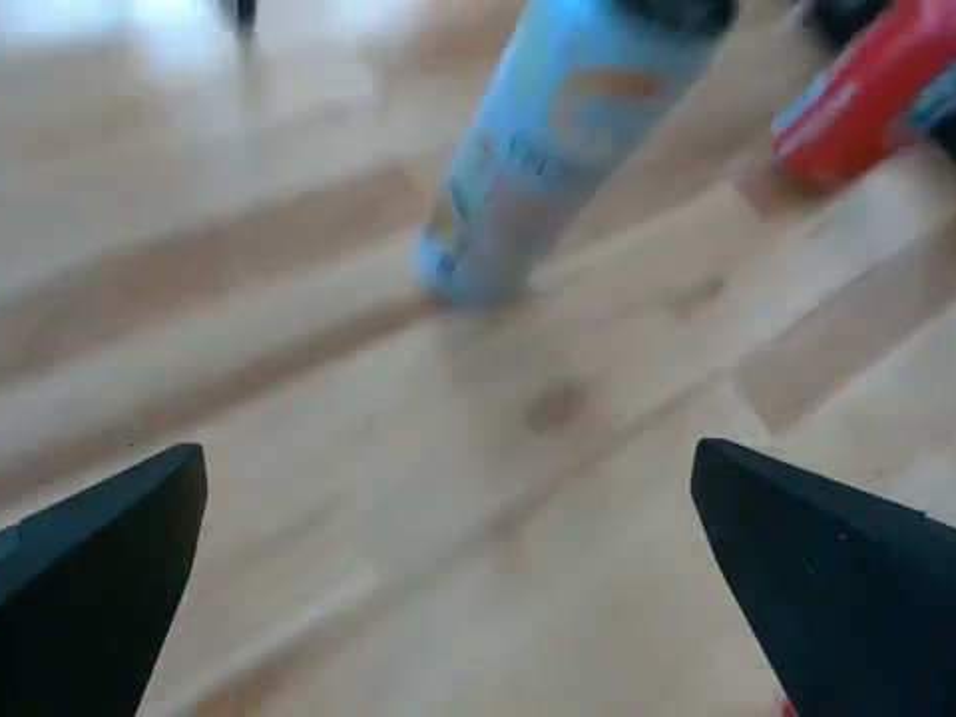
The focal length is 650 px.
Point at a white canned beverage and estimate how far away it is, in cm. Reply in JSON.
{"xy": [608, 58], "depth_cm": 18.1}
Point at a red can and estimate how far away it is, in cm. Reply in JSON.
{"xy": [939, 50], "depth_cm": 31.7}
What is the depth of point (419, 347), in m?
0.29
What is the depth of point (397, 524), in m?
0.26
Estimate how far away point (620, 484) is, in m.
0.29
